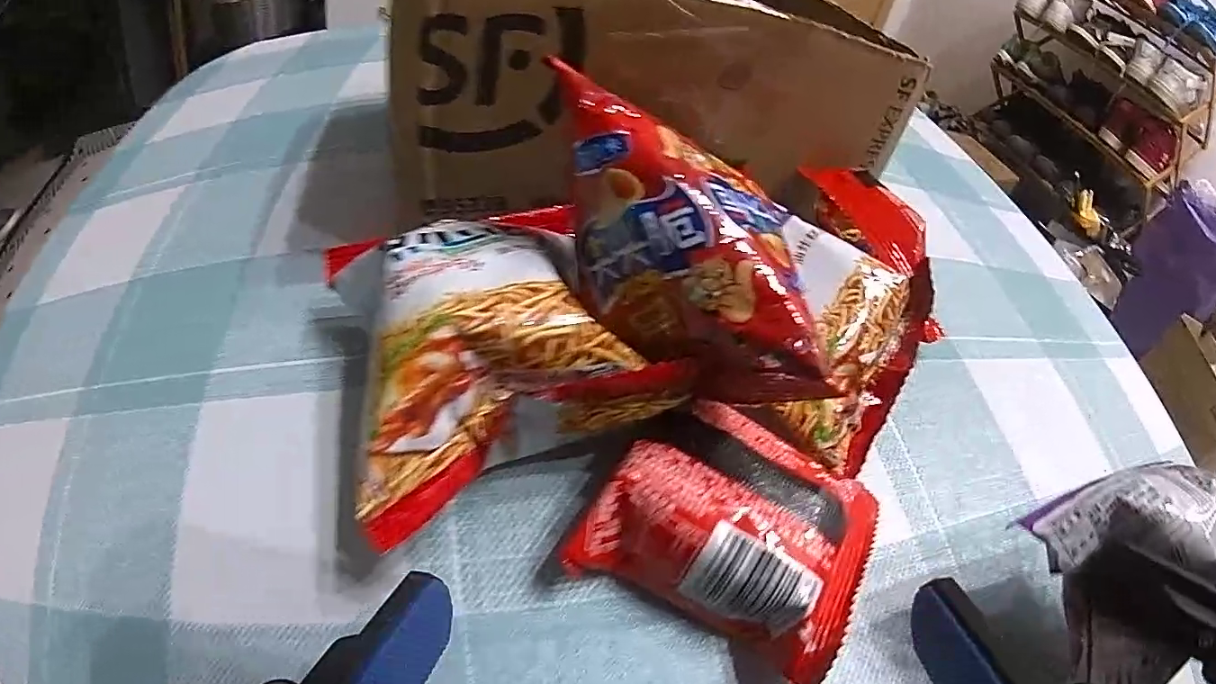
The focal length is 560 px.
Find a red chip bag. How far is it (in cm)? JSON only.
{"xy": [718, 518], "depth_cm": 14.8}
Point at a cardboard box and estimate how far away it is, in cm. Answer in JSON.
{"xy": [748, 63], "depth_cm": 18.9}
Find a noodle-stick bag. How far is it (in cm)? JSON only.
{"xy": [488, 359], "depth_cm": 13.3}
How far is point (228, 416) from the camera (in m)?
0.16
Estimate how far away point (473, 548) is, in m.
0.16
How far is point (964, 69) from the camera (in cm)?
203.9
